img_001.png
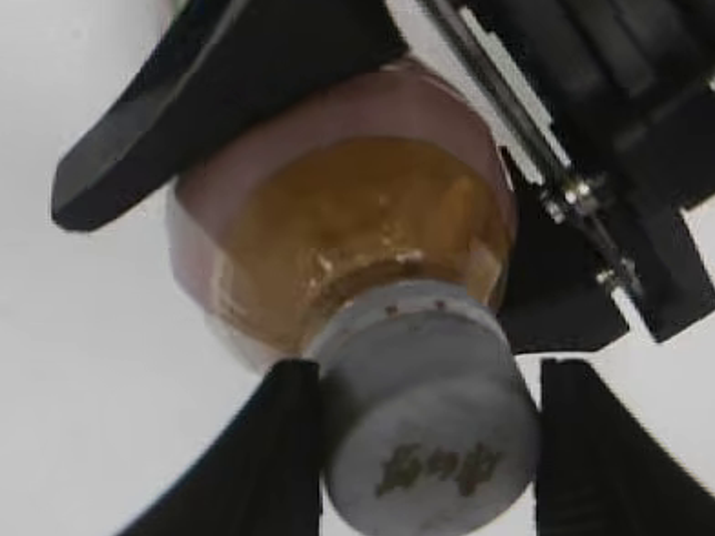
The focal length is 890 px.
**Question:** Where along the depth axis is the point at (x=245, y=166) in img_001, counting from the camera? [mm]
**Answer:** about 136 mm

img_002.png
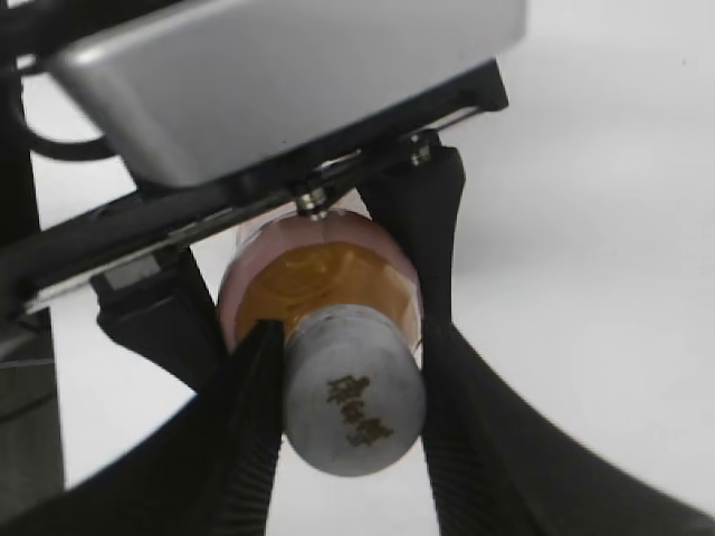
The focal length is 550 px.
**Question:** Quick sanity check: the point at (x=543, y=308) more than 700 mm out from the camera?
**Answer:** no

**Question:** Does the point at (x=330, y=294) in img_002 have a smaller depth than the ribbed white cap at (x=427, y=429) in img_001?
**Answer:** no

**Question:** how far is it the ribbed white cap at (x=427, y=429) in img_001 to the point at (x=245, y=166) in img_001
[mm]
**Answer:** about 53 mm

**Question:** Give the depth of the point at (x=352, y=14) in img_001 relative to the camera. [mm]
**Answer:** about 123 mm

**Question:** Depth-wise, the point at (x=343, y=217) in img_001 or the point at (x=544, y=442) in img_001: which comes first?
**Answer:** the point at (x=544, y=442) in img_001

